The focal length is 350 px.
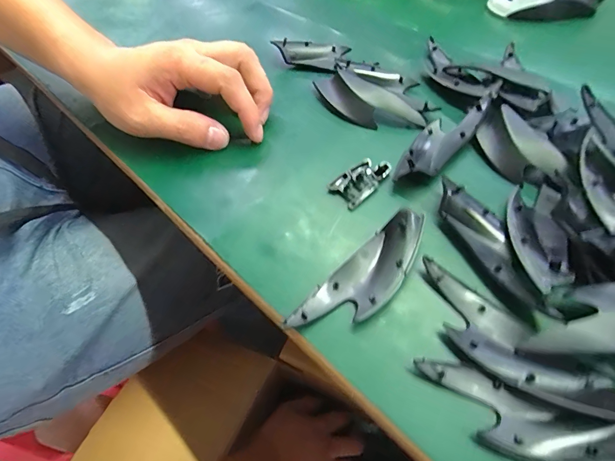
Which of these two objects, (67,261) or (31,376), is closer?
(31,376)

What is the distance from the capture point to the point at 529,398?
16.5 centimetres

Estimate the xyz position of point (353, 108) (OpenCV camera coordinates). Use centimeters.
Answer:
(3.8, -9.9, 28.6)

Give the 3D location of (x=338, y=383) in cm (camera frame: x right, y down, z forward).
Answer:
(1.7, 8.1, 18.8)

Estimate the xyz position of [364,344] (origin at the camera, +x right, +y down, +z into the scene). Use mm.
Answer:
(31, 62, 194)

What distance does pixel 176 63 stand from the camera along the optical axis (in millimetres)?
258

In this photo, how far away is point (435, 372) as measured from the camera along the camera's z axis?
17.7cm

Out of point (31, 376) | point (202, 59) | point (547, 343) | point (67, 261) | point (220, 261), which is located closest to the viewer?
point (547, 343)

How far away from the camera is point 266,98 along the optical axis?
0.938 ft

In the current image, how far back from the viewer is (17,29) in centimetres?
28.2

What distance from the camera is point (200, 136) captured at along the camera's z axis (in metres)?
0.276

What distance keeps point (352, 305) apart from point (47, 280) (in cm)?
29.9

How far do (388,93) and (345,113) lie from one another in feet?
0.122

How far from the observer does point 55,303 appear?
0.324 metres

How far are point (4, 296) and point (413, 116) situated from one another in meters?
0.375

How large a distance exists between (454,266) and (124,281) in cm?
32.1

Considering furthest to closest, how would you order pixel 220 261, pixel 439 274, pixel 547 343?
1. pixel 220 261
2. pixel 439 274
3. pixel 547 343

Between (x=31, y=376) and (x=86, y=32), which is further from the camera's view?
(x=31, y=376)

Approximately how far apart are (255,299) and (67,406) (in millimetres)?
315

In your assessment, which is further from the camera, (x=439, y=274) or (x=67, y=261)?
(x=67, y=261)

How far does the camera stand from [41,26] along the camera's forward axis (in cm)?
27.7

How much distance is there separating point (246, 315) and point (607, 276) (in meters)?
0.434

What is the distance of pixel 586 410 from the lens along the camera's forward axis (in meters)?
0.154
